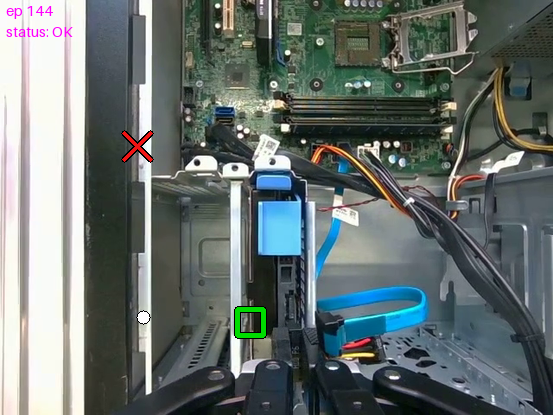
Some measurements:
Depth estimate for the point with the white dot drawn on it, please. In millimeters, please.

153

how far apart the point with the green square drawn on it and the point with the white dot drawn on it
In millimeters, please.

50

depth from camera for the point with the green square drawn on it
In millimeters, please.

170

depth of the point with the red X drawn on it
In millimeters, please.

153

